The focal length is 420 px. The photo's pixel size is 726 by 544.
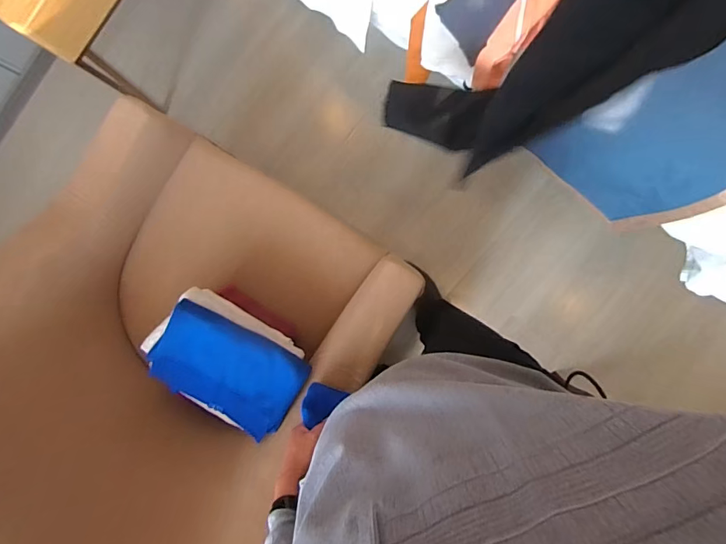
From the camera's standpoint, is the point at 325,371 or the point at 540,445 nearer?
the point at 540,445

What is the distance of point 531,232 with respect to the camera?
1451 mm

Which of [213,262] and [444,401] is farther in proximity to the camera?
[213,262]

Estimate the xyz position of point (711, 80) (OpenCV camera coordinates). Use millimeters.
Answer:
(593, -328, 766)

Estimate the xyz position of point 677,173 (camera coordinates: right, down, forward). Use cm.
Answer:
(62.3, -19.6, 88.8)

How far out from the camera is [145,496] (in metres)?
0.814

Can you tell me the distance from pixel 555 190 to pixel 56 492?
4.958ft

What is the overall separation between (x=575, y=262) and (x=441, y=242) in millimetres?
433

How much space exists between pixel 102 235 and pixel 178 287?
204 mm

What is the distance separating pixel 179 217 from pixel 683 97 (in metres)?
1.055

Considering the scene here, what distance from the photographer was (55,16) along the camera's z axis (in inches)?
35.92

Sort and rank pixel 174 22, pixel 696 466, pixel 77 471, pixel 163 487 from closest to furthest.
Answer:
pixel 696 466 < pixel 77 471 < pixel 163 487 < pixel 174 22

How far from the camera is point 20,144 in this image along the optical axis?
4.622ft

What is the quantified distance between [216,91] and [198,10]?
0.262 meters

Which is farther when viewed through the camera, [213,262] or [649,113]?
[213,262]

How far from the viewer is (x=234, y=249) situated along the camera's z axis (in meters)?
1.040

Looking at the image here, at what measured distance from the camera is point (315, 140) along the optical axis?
1.477m

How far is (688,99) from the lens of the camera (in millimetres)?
808

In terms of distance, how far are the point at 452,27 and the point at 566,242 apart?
81.9cm

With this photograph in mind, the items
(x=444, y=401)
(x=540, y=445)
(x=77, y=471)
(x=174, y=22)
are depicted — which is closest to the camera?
(x=540, y=445)

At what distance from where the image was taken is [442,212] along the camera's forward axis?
4.914 ft

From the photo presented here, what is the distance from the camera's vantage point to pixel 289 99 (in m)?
1.490

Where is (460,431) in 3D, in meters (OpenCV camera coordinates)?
(0.073, 0.121, 0.327)
